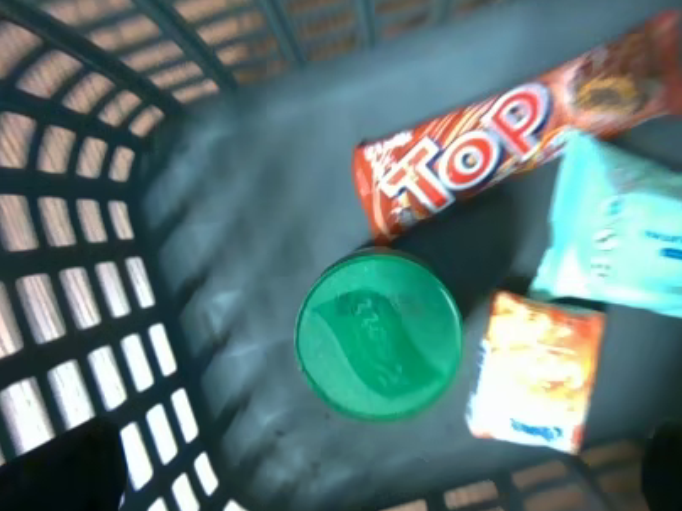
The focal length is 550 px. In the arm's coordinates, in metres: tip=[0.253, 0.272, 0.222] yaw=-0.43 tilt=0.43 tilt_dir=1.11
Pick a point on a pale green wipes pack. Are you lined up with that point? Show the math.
Pale green wipes pack: at (676, 245)
Spot straight below the gripper: (371, 337)
Gap right in the picture: about 0.147 m
Gap up in the picture: about 0.037 m
Picture right, in the arm's axes = (cos(yaw), sin(yaw)) = (cos(-0.43), sin(-0.43)) = (0.909, -0.417)
Picture up, in the arm's axes = (-sin(yaw), cos(yaw)) = (0.417, 0.909)
Move = gap right * picture right + gap up * picture up = 0.147 * (0.909, -0.417) + 0.037 * (0.417, 0.909) = (0.149, -0.028) m
New position = tip + move = (0.253, 0.272) + (0.149, -0.028) = (0.402, 0.244) m
Length of the move = sqrt(0.149^2 + (-0.028)^2) = 0.152 m
Lined up (within 0.02 m)? 0.152 >= 0.02, so no
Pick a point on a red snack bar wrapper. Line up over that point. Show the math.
Red snack bar wrapper: at (620, 86)
Spot straight below the gripper: (371, 337)
Gap right in the picture: about 0.122 m
Gap up in the picture: about 0.115 m
Picture right, in the arm's axes = (cos(yaw), sin(yaw)) = (cos(-0.43), sin(-0.43)) = (0.909, -0.417)
Picture up, in the arm's axes = (-sin(yaw), cos(yaw)) = (0.417, 0.909)
Move = gap right * picture right + gap up * picture up = 0.122 * (0.909, -0.417) + 0.115 * (0.417, 0.909) = (0.159, 0.054) m
New position = tip + move = (0.253, 0.272) + (0.159, 0.054) = (0.412, 0.326) m
Length of the move = sqrt(0.159^2 + 0.054^2) = 0.168 m
Lined up before the move (within 0.02 m)? 0.168 >= 0.02, so no
